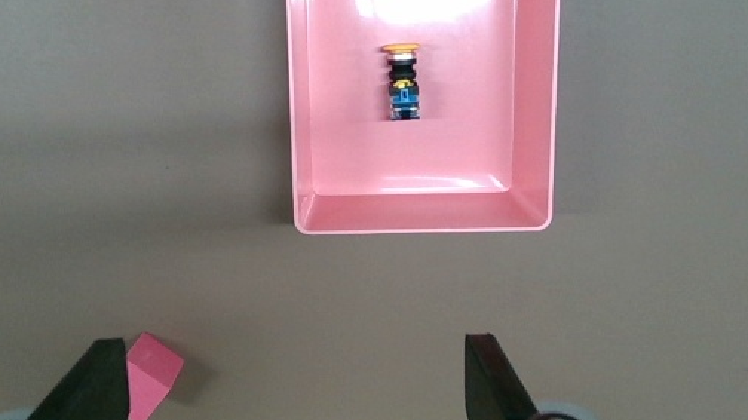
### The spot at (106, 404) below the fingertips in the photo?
Yes.

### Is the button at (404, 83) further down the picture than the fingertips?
No.

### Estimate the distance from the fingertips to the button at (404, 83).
Estimated at 17.2 in.

